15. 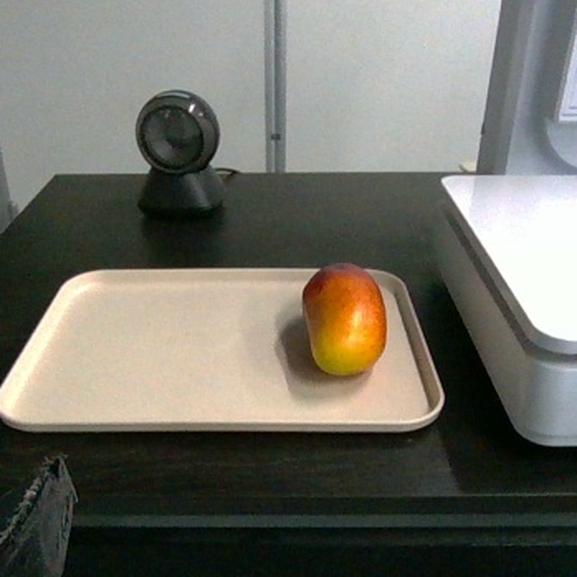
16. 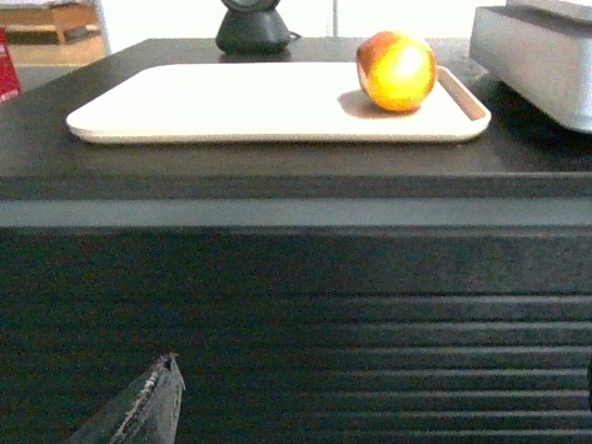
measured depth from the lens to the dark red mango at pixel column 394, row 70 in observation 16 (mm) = 382
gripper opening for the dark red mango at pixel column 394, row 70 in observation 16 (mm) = 60
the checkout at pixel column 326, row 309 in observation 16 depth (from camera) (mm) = 344
